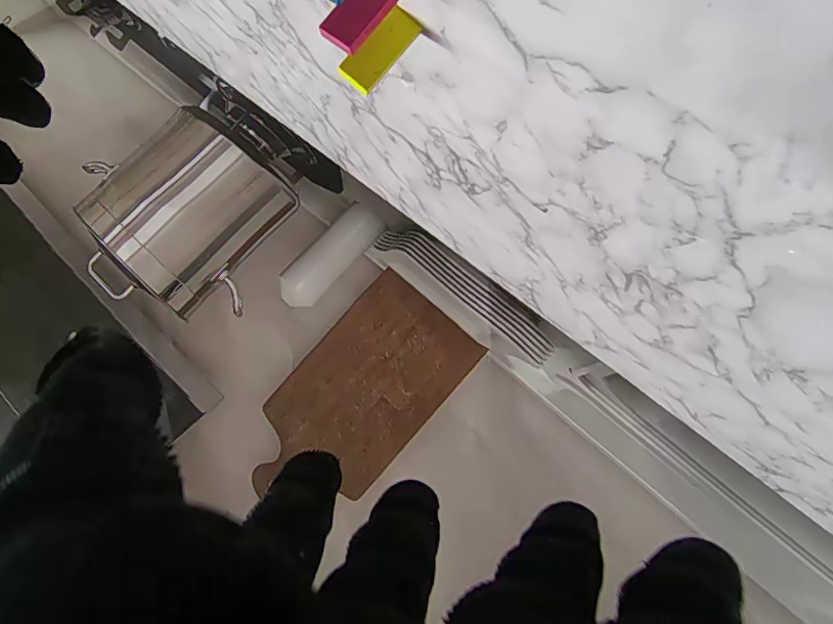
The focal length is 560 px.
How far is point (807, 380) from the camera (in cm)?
30.1
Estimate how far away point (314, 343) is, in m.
0.709
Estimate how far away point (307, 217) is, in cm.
76.6
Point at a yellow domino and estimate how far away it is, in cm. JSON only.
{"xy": [357, 70], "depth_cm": 27.8}
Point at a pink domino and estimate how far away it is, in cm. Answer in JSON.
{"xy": [362, 8], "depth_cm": 24.9}
